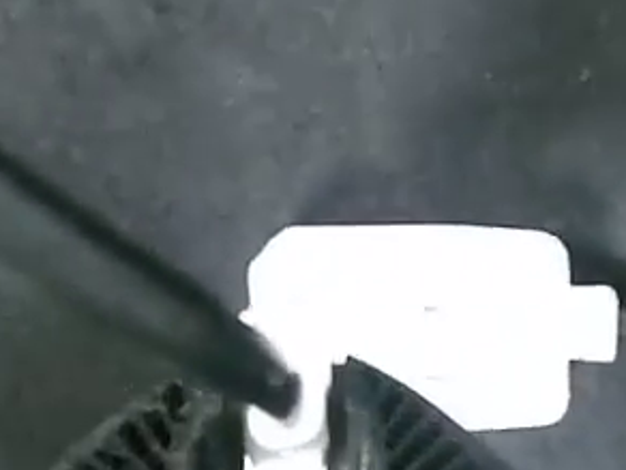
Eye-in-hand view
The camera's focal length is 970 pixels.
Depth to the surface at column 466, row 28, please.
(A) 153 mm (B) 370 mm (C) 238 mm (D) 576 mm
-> A
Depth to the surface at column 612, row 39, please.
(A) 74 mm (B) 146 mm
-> B
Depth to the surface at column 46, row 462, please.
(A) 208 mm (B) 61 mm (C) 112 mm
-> A
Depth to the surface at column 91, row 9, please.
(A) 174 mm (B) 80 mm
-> A
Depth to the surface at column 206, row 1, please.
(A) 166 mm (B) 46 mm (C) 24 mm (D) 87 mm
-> A
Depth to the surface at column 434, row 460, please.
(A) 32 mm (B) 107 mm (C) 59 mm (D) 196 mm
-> B
